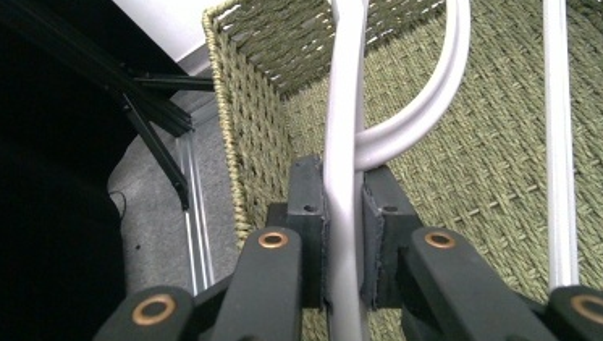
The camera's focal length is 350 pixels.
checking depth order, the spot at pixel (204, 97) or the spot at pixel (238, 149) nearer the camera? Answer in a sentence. It's the spot at pixel (238, 149).
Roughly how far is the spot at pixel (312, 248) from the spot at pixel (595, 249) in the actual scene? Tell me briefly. approx 209 mm
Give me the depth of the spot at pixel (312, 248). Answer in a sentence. I'd say 80 mm.
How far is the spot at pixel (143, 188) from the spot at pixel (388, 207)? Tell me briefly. Somewhere around 1352 mm.
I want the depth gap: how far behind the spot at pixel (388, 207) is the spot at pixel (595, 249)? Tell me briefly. Around 121 mm deeper.
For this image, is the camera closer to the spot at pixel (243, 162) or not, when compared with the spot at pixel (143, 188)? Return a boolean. True
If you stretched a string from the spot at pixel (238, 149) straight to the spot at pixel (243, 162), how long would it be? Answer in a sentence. I'd say 8 mm.
